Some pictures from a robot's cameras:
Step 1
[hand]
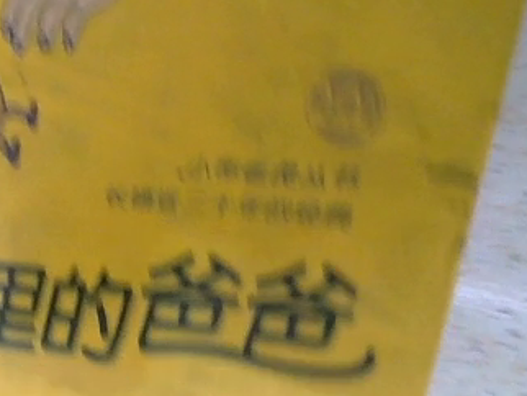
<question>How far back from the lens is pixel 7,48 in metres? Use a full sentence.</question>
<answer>The distance between the camera and pixel 7,48 comes out to 0.089 m.</answer>
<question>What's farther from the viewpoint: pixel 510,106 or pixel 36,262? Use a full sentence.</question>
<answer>For pixel 510,106 versus pixel 36,262, the deeper object is pixel 510,106.</answer>
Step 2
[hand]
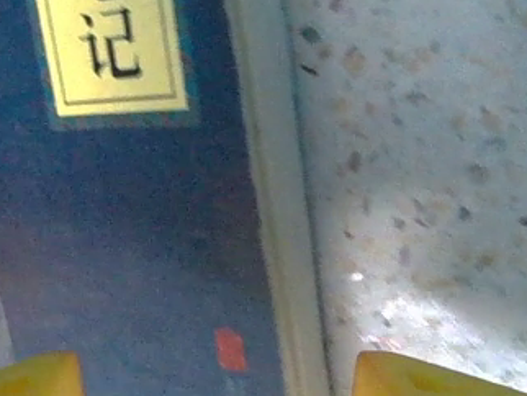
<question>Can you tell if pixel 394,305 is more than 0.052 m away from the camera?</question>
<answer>yep</answer>
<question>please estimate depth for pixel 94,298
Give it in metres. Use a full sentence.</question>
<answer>Measured from the camera, pixel 94,298 is 0.122 m away.</answer>
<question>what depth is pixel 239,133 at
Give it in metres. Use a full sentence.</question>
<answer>Looking through the camera, pixel 239,133 is about 0.097 m away.</answer>
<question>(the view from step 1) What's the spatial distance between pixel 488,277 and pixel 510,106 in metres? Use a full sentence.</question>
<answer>The actual distance between pixel 488,277 and pixel 510,106 is close to 0.062 m.</answer>
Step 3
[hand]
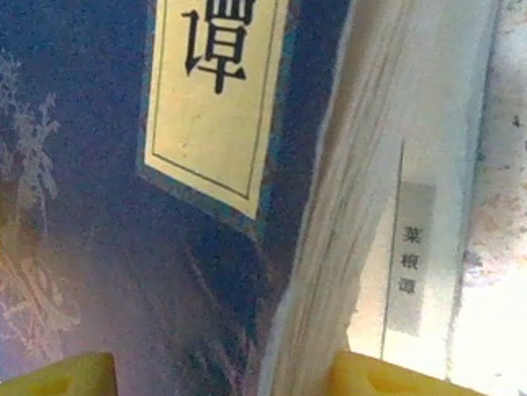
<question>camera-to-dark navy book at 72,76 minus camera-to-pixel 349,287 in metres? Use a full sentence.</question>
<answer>Relative to the camera, the dark navy book at 72,76 is deeper than pixel 349,287 by 0.030 m.</answer>
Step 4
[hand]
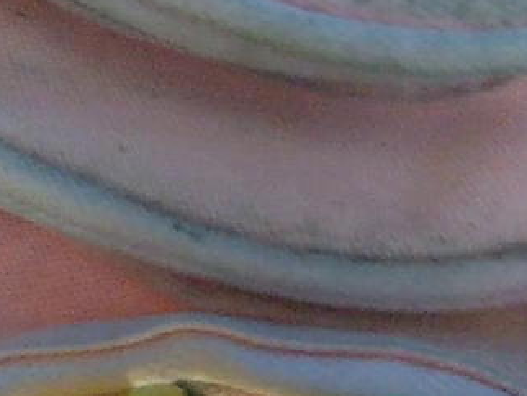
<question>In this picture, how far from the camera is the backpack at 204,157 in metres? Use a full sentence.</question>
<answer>The estimated depth of the backpack at 204,157 from the camera is 0.065 m.</answer>
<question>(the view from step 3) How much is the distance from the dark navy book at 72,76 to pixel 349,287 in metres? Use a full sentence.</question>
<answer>distance from the dark navy book at 72,76 to pixel 349,287 is roughly 0.067 m</answer>
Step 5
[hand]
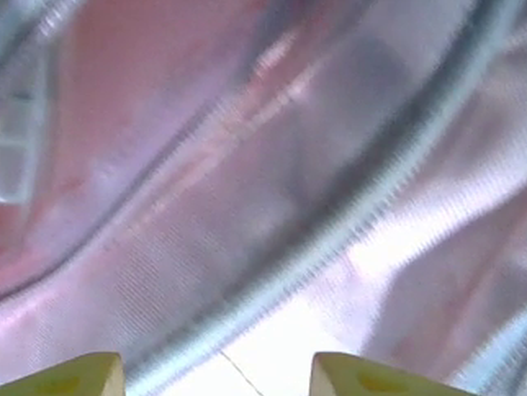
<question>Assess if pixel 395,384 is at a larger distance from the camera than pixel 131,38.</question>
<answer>nope</answer>
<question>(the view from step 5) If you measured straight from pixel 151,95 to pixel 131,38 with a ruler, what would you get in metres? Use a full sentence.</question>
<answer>The distance separating pixel 151,95 and pixel 131,38 is roughly 0.014 m.</answer>
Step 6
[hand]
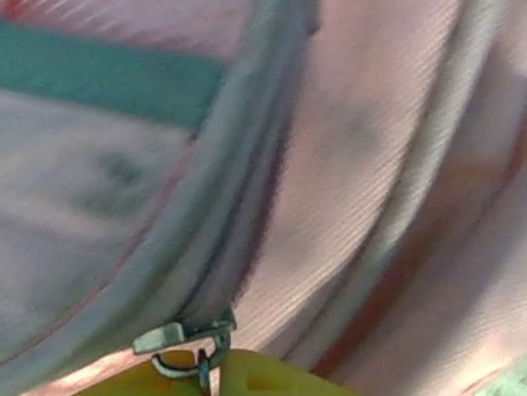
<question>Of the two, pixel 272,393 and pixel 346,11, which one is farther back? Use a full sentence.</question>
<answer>Comparing pixel 346,11 and pixel 272,393, the more distant object is pixel 346,11.</answer>
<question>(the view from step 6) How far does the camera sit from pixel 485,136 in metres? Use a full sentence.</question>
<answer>The range from the camera to pixel 485,136 is 0.140 m.</answer>
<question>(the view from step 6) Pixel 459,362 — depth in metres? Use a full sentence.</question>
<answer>The depth of pixel 459,362 is 0.140 m.</answer>
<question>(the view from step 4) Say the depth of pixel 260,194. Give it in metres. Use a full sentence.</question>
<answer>The camera is separated from pixel 260,194 by 0.065 m.</answer>
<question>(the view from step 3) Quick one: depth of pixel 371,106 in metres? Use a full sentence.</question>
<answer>Seen from the camera, pixel 371,106 lies at a depth of 0.084 m.</answer>
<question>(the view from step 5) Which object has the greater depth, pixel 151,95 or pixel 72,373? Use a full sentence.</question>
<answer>Seen from the camera, of pixel 151,95 and pixel 72,373 the further one is pixel 151,95.</answer>
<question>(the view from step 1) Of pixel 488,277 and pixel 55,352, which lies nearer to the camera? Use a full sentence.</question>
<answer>Of pixel 488,277 and pixel 55,352, nearest the camera position is pixel 55,352.</answer>
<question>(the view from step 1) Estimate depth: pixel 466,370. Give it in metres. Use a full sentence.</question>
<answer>The range from the camera to pixel 466,370 is 0.257 m.</answer>
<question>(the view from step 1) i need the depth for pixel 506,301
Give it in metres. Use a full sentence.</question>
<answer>From where the picture was taken, pixel 506,301 is about 0.238 m away.</answer>
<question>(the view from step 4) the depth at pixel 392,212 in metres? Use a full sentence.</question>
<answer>The z-distance from the camera to pixel 392,212 is 0.066 m.</answer>
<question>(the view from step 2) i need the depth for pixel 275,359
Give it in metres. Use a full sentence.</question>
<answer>From where the picture was taken, pixel 275,359 is about 0.105 m away.</answer>
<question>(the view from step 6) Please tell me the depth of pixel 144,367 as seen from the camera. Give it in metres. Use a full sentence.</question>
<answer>Pixel 144,367 has a depth from the camera of 0.083 m.</answer>
